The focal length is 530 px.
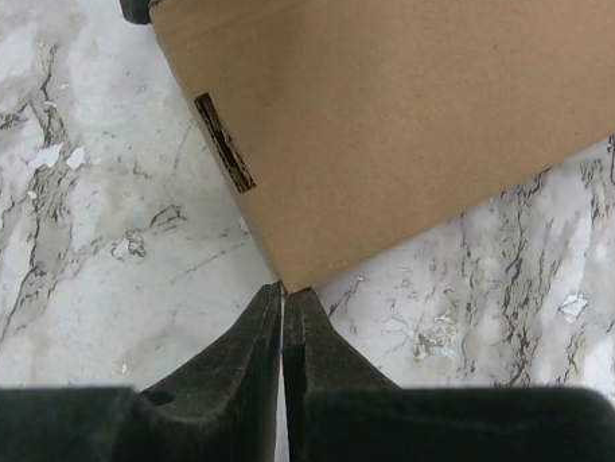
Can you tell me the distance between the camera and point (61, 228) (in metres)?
0.191

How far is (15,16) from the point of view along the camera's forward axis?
0.202 metres

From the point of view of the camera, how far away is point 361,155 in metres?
0.144

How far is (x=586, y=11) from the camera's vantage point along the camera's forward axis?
149 mm

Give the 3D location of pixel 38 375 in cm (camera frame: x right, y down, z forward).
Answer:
(-9.4, 5.0, 18.3)

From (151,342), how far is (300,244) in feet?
0.259

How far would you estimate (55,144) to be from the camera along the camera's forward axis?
7.68 inches

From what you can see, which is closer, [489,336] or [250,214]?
[250,214]

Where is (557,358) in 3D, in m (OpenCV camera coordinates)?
(0.091, 0.046, 0.191)

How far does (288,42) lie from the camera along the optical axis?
148 millimetres

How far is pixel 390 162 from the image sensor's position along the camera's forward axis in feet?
0.471

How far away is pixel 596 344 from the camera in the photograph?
19.2 cm

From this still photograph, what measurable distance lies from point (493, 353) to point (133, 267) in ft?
0.435

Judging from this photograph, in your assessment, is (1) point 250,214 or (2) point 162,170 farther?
(2) point 162,170

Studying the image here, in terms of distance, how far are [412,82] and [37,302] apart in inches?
5.79

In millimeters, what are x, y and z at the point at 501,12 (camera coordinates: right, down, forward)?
(55, -62, 149)

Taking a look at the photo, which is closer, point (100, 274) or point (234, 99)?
point (234, 99)

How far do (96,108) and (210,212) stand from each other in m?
0.059

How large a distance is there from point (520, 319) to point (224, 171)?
0.121 metres

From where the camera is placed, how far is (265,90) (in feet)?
0.477

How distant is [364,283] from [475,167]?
6.6cm
